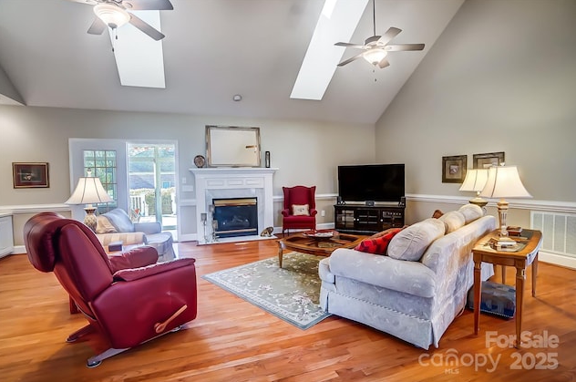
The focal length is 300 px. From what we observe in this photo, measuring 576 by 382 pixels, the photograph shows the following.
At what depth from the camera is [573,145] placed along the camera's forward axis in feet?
13.0

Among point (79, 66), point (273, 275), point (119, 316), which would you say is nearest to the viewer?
point (119, 316)

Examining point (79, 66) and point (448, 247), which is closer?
point (448, 247)

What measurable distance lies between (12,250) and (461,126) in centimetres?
825

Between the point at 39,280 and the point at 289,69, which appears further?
the point at 289,69

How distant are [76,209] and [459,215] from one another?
6134 mm

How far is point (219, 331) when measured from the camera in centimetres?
264

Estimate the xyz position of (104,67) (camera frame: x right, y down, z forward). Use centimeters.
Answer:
(-301, -203, 497)

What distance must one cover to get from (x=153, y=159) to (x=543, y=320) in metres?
6.59

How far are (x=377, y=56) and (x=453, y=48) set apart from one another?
2351 millimetres

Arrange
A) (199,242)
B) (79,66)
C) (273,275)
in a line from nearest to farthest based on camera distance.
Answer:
1. (273,275)
2. (79,66)
3. (199,242)

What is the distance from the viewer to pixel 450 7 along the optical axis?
5.22m

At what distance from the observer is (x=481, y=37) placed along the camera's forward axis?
5.02 m

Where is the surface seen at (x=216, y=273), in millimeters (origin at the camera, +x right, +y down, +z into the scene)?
(-981, 1140, 4150)

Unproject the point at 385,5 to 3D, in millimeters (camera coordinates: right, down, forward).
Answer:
(1562, -2975, 4872)

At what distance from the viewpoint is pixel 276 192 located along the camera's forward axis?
6914 mm

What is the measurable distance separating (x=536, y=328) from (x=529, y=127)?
10.4ft

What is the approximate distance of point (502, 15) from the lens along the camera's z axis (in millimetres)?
4696

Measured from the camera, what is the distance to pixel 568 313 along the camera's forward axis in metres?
2.84

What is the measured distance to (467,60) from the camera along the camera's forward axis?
17.4ft

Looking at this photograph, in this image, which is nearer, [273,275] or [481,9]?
[273,275]

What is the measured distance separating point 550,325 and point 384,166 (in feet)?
14.2

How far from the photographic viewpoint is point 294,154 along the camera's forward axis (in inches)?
276
